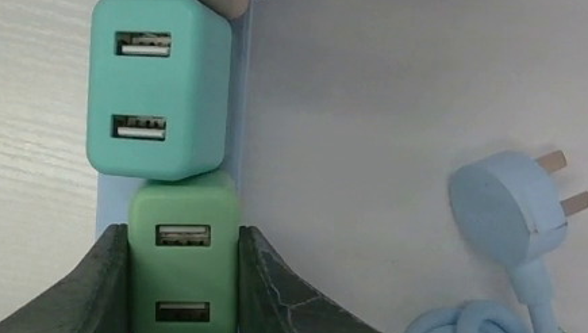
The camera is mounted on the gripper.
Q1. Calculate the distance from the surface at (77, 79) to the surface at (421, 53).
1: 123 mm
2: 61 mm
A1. 1

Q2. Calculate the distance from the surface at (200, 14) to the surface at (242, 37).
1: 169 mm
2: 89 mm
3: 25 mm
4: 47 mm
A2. 4

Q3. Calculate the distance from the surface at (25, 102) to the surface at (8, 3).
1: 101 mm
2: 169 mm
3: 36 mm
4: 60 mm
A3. 3

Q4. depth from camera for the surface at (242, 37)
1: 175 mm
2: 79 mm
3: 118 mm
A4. 1

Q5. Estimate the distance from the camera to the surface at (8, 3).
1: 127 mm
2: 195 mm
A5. 2

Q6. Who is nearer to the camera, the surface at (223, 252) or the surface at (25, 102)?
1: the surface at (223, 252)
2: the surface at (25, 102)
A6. 1

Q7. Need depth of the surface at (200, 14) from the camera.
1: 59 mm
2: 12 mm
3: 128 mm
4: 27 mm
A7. 3

